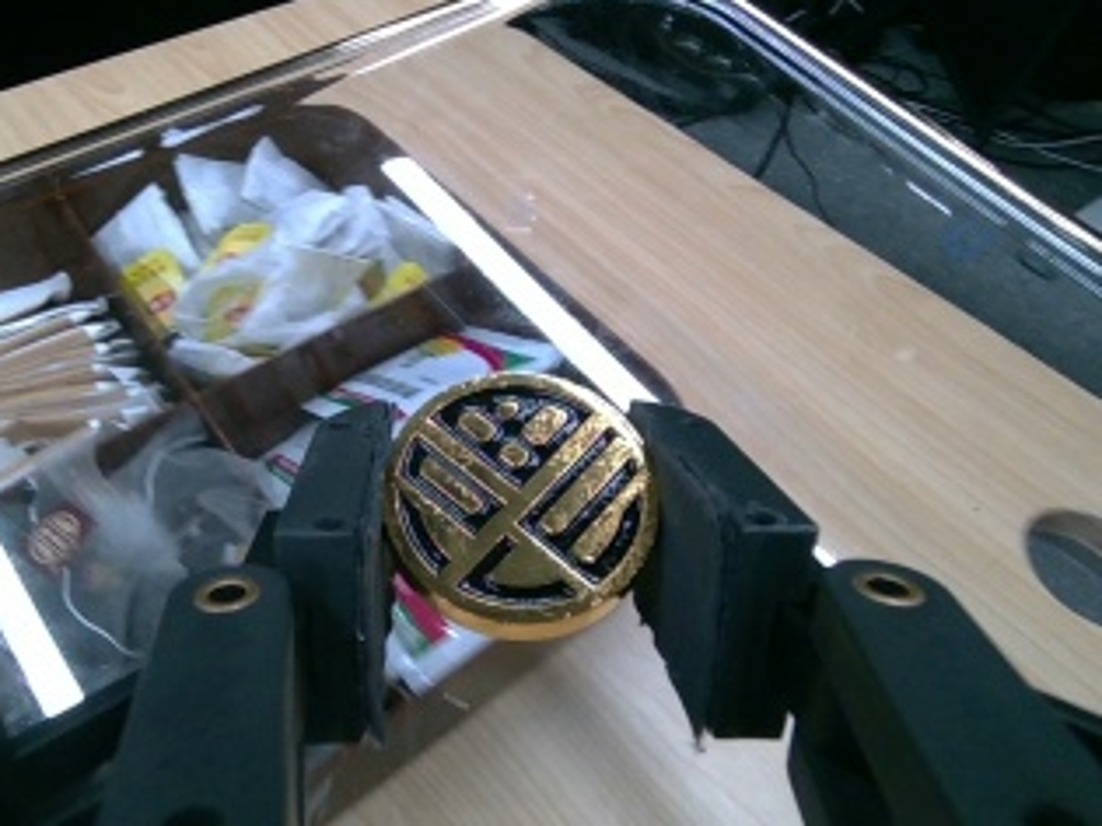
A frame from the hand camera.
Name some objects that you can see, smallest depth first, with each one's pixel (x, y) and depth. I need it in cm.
- clear plastic bag: [211, 502], 22.4 cm
- white paper packet: [211, 362], 26.8 cm
- white paper packet: [267, 299], 29.0 cm
- white paper packet: [348, 222], 31.1 cm
- white paper packet: [148, 222], 31.5 cm
- white paper packet: [414, 239], 31.5 cm
- white paper packet: [211, 187], 32.7 cm
- white paper packet: [274, 176], 33.9 cm

